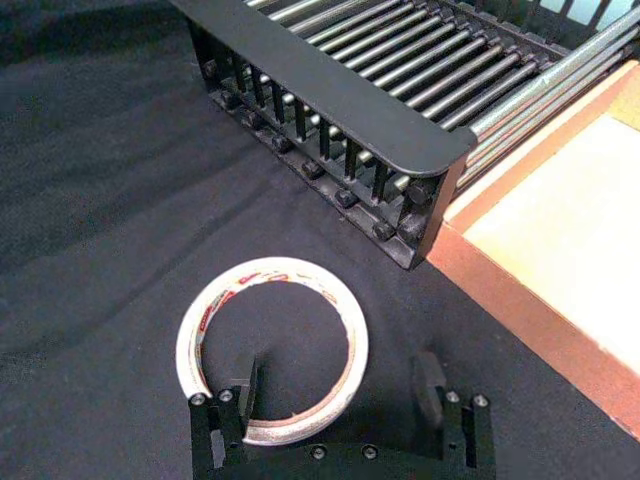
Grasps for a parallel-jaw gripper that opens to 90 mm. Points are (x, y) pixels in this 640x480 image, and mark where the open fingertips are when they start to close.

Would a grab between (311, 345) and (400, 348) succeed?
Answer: Yes

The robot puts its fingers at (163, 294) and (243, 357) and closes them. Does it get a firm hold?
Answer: Yes

